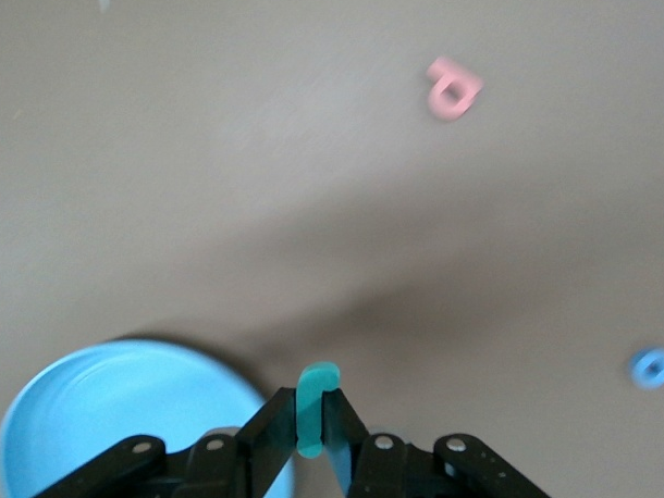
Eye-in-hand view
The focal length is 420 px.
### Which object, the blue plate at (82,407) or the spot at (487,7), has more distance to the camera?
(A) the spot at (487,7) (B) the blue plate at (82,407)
B

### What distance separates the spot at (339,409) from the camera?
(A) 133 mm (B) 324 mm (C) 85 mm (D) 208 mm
A

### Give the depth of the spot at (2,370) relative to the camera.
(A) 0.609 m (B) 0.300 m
B

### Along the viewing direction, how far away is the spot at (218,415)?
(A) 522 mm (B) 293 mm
B

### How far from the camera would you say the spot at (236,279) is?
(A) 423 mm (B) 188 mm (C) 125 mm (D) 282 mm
D

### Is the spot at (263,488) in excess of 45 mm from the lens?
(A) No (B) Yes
B

